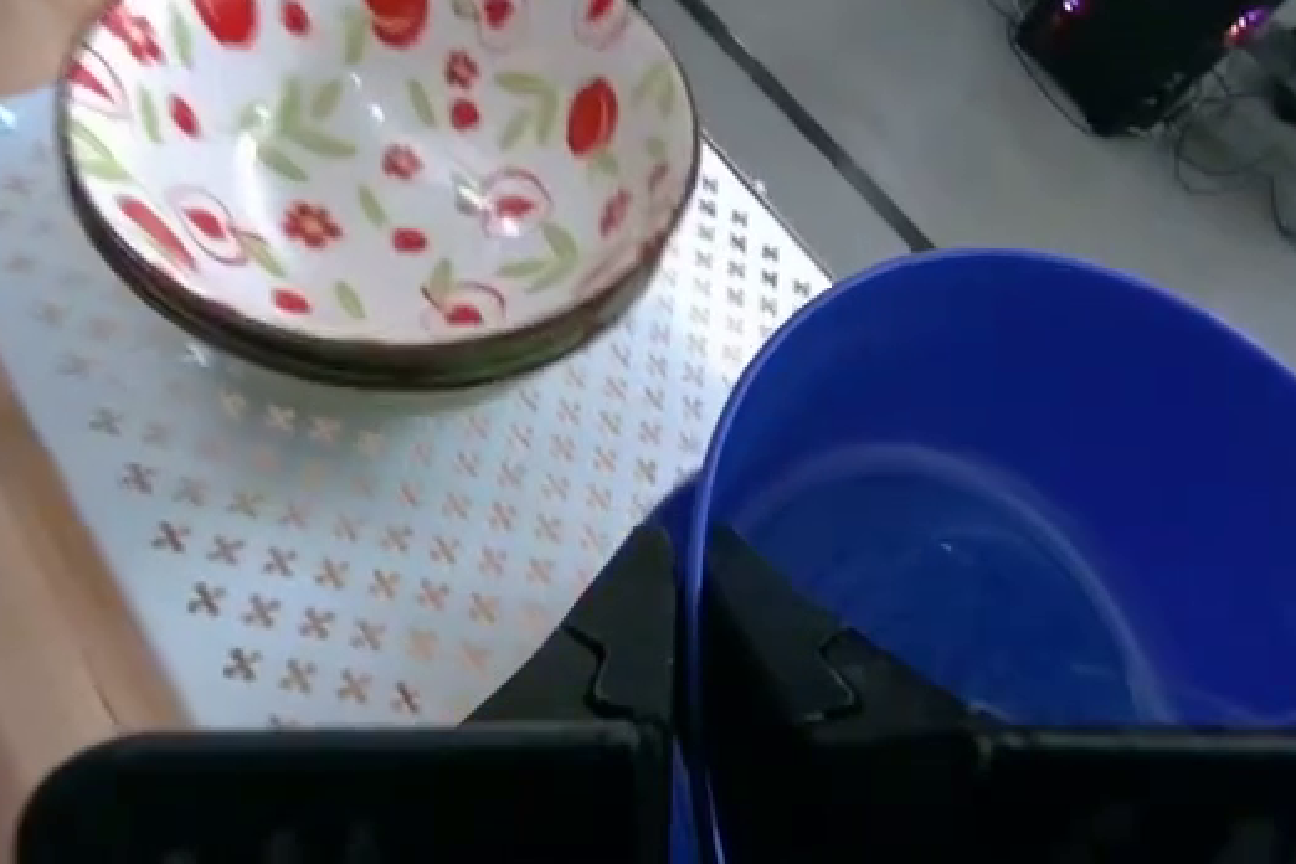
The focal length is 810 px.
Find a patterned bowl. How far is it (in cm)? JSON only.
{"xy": [381, 147], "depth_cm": 20.6}
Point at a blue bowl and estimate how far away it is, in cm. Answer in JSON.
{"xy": [1026, 465], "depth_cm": 14.6}
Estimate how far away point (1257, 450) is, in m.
0.129
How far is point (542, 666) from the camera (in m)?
0.066
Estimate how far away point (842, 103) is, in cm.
203.6
